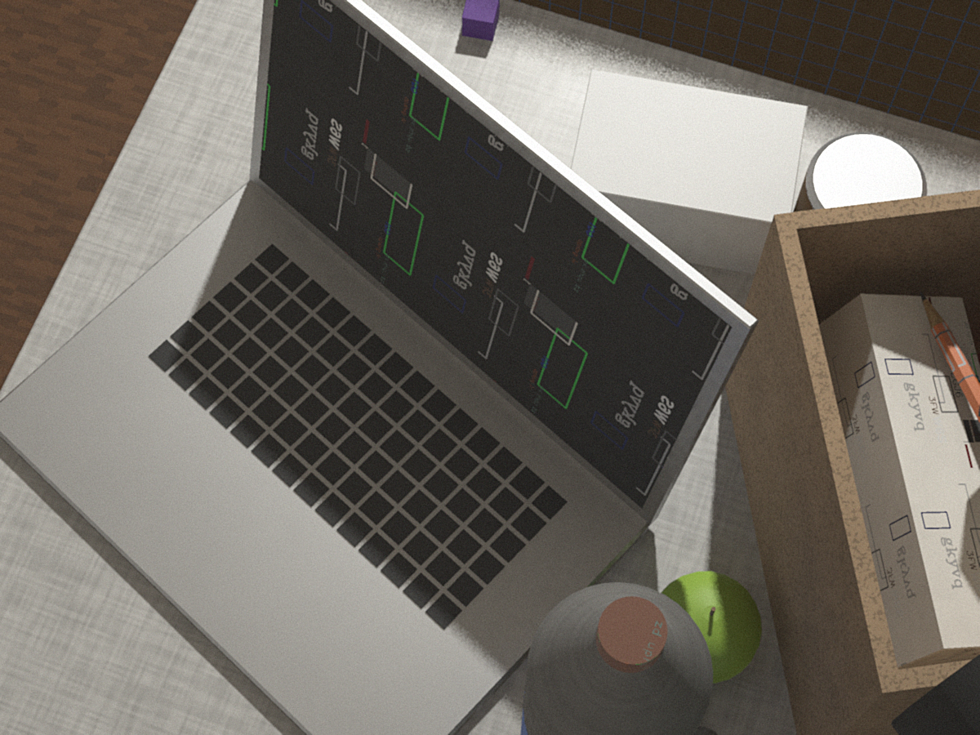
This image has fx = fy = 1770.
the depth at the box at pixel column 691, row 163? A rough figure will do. 112 cm
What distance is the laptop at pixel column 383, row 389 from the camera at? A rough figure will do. 113 cm
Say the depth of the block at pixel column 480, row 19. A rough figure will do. 123 cm
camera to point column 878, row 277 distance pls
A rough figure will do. 101 cm
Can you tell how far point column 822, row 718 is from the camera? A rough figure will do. 98 cm
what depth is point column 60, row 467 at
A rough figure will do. 111 cm
